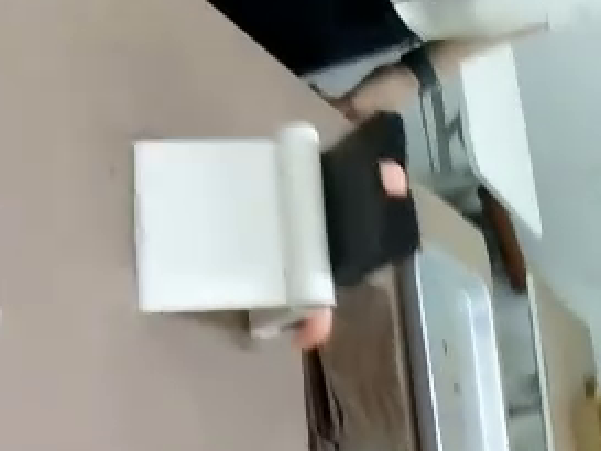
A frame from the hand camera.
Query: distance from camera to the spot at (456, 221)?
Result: 114.1 centimetres
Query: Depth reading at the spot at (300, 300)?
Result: 45.6 centimetres
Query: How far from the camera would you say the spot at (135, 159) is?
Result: 47.7 centimetres
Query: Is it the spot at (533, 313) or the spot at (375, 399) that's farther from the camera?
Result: The spot at (533, 313)
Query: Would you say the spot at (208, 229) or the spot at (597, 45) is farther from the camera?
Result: The spot at (597, 45)
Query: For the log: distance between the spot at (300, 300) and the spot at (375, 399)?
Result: 27.9 centimetres
